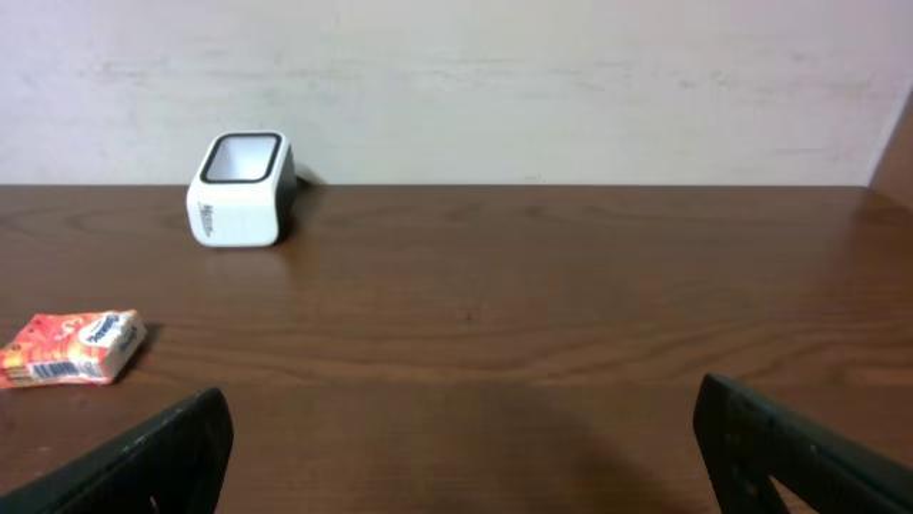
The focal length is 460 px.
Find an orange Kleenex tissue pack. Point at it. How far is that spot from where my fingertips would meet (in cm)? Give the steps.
Where the fingertips would meet: at (451, 425), depth ≈ 9.5 cm
Orange Kleenex tissue pack: at (72, 349), depth ≈ 30.7 cm
Ahead = object depth - fingertip depth = 30.7 - 9.5 = 21.2 cm
Right of the fingertips ≈ -25.5 cm
Down from the fingertips ≈ 2.8 cm
Total distance = sqrt(ahead^2 + right^2 + down^2) = sqrt(21.2^2 + (-25.5)^2 + 2.8^2) = 33.3 cm
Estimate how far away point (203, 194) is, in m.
0.44
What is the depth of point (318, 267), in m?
0.44
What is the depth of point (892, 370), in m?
0.33
